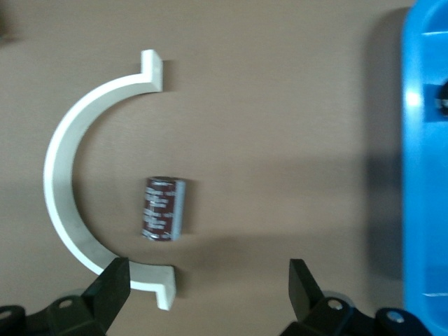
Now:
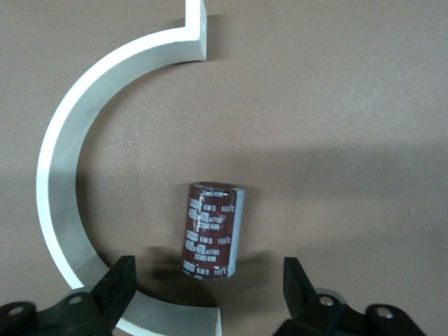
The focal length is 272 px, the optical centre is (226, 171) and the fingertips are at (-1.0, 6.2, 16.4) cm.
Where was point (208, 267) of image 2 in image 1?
[158, 233]
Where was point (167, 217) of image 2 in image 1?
[135, 201]
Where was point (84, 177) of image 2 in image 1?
[77, 173]
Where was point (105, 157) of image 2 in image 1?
[92, 158]
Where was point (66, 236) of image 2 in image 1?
[69, 224]
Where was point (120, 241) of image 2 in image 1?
[104, 219]
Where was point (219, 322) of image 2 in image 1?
[172, 275]
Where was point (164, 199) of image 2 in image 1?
[133, 189]
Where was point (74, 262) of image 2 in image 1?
[77, 241]
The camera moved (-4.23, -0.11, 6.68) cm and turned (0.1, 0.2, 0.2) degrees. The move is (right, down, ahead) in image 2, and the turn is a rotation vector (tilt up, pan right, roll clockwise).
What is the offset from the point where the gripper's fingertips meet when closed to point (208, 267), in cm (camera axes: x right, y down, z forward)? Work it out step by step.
In image 1: (158, 233)
Lens distortion: small
Corrected for the turn = (158, 233) rotated by (-0.1, -0.2, -0.2) degrees = (157, 234)
Parallax in x = 157 - 208 = -51 px
Pixels from centre = 157 - 226 = -69 px
Depth = (focal length * move right - pixels from centre * move ahead) / parallax = (272 * (-4.23) - (-69) * 6.68) / (-51) = (-1150.56 - (-460.92)) / (-51) = -689.64 / (-51) = 13.5 cm
Right of the camera = (x - centre x) * depth / focal length = (208 - 226) * 13.5 / 272 = -0.9 cm
Down from the camera = (y - centre y) * depth / focal length = (267 - 171) * 13.5 / 272 = 4.8 cm
Offset = (right, down, depth) - fingertips = (-0.9, 4.8, 13.5) - (-1.0, 6.2, 16.4) = (0.1, -1.4, -2.9) cm
Between the fingers? maybe
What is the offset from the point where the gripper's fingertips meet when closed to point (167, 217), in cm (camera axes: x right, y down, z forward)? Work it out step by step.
In image 1: (135, 201)
Lens distortion: small
Corrected for the turn = (135, 201) rotated by (-0.1, -0.2, -0.2) degrees = (134, 202)
Parallax in x = 134 - 167 = -33 px
Pixels from centre = 134 - 226 = -92 px
Depth = (focal length * move right - pixels from centre * move ahead) / parallax = (272 * (-4.23) - (-92) * 6.68) / (-33) = (-1150.56 - (-614.56)) / (-33) = -536 / (-33) = 16.2 cm
Right of the camera = (x - centre x) * depth / focal length = (167 - 226) * 16.2 / 272 = -3.5 cm
Down from the camera = (y - centre y) * depth / focal length = (217 - 171) * 16.2 / 272 = 2.7 cm
Offset = (right, down, depth) - fingertips = (-3.5, 2.7, 16.2) - (-1.0, 6.2, 16.4) = (-2.5, -3.5, -0.2) cm
Between the fingers? no
